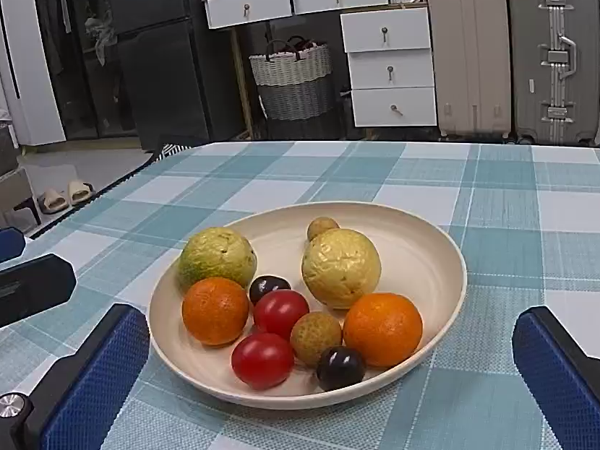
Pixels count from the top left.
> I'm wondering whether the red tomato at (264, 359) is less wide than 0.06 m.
yes
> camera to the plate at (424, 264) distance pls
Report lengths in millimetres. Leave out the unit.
288
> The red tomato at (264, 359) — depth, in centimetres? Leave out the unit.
20.1
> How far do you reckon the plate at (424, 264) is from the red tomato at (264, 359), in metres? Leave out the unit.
0.132
